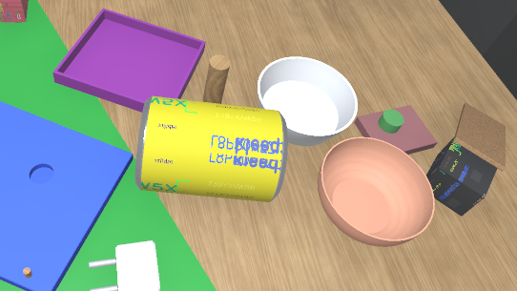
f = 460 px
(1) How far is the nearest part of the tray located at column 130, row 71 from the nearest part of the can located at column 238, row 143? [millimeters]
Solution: 18
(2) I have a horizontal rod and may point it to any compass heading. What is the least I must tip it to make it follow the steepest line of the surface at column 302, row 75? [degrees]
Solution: 71
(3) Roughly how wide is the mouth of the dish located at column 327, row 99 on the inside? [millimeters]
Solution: 91
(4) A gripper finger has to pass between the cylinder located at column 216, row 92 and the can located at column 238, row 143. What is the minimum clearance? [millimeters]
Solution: 19
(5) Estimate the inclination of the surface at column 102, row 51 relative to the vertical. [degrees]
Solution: 90
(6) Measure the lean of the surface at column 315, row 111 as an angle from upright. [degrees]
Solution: 90
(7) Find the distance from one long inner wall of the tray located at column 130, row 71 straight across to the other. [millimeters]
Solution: 95
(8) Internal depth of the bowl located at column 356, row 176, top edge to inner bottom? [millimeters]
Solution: 36
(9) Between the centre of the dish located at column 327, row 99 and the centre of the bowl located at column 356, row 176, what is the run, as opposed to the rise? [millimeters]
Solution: 106
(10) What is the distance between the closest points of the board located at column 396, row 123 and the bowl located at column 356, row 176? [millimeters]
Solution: 14
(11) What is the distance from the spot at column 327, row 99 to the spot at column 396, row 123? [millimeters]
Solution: 69
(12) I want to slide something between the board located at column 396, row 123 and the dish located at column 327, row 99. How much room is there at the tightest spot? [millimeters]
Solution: 14
